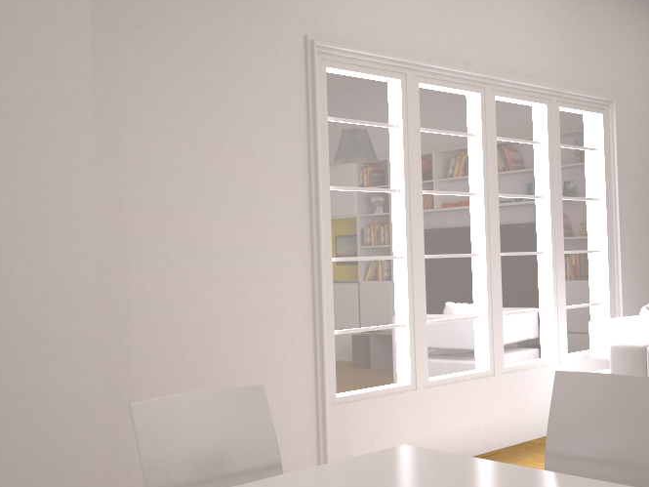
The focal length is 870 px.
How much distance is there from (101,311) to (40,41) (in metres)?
1.19

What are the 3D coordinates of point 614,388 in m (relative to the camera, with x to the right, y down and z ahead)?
(0.87, 0.44, 2.67)

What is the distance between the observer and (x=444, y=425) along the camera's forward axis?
5459 millimetres

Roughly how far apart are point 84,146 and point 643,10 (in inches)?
220

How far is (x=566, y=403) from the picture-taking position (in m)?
2.74

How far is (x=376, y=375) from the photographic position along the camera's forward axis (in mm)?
5113

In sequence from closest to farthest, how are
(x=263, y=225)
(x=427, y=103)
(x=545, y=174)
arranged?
(x=263, y=225) → (x=427, y=103) → (x=545, y=174)

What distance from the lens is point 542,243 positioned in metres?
6.38

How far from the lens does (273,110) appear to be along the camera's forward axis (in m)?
4.56

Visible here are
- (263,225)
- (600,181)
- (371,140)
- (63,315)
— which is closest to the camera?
(63,315)

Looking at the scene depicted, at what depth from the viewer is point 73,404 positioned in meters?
3.50

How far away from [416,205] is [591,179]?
2.20 m

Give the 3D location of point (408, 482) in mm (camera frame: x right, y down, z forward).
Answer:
(214, 614, 2237)

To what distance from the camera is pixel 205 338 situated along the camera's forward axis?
13.8 ft

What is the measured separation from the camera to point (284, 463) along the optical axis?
4.53 metres

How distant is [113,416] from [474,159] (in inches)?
122

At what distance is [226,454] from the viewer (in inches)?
98.0

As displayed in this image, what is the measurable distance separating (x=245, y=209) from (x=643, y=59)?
4.55m

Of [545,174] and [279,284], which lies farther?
[545,174]

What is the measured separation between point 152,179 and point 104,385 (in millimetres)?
978

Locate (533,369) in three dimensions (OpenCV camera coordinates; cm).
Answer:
(146, 88, 616)

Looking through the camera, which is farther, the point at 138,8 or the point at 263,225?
the point at 263,225

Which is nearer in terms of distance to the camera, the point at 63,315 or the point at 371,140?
the point at 63,315
